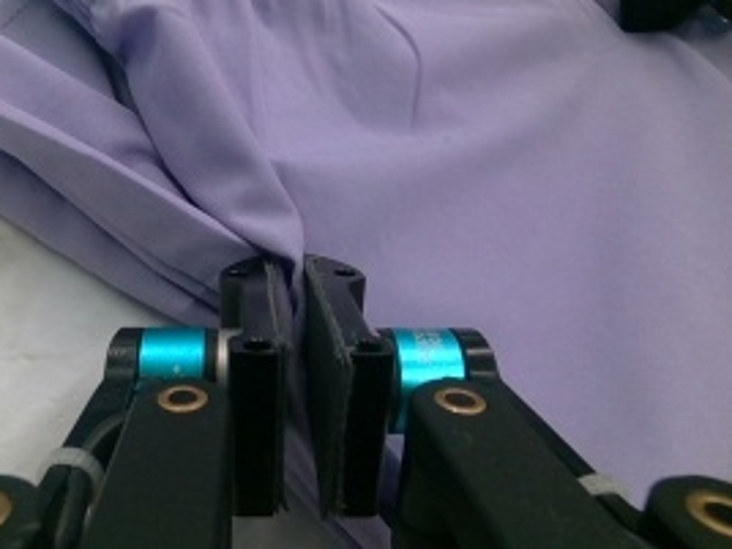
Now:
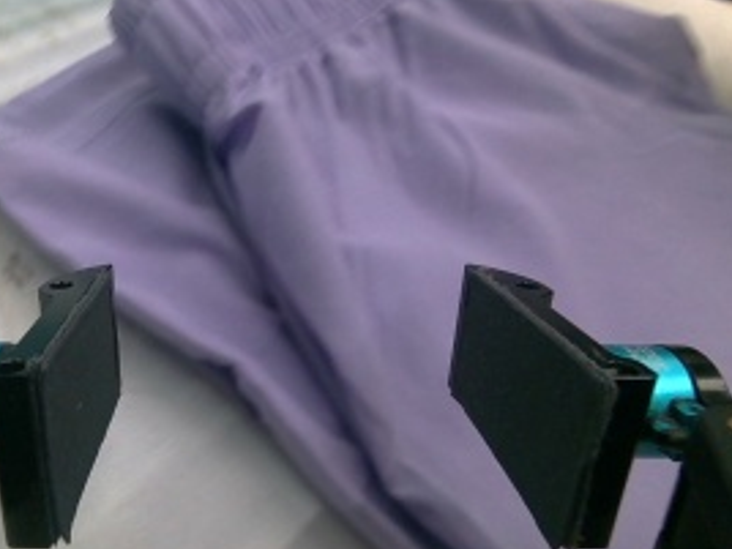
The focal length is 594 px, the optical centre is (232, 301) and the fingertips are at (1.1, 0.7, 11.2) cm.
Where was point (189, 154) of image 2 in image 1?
[98, 59]
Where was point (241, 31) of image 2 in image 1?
out of view
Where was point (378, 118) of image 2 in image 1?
[310, 20]
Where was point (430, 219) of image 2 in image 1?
[371, 135]
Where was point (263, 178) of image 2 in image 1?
[168, 97]
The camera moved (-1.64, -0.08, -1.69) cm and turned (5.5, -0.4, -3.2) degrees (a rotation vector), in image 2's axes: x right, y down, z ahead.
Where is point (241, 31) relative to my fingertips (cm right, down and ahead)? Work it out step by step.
Same point in image 1: out of view, so can't triangulate
Depth by eye ≈ 15.5 cm
Right of the camera = (x - centre x) · depth / focal length = (241 - 232) · 15.5 / 594 = 0.2 cm
Down from the camera = (y - centre y) · depth / focal length = (31 - 301) · 15.5 / 594 = -7.0 cm
Offset = (right, down, depth) - fingertips = (0.2, -7.0, 15.5) - (1.1, 0.7, 11.2) = (-0.9, -7.7, 4.3) cm
Between the fingers? no
